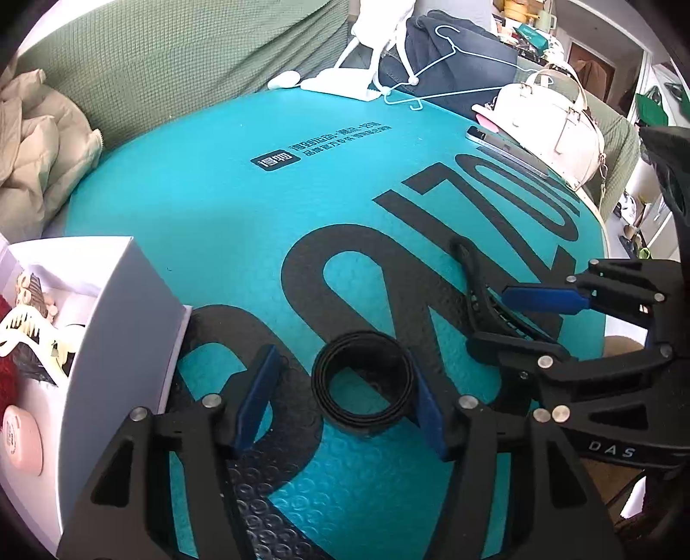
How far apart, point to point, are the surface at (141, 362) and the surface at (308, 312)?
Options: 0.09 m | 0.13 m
0.09 m
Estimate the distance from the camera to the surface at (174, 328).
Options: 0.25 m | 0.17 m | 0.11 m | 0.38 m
0.11 m
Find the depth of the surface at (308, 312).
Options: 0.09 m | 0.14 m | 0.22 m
0.14 m
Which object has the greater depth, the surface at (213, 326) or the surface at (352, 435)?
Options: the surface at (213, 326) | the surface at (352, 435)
the surface at (213, 326)
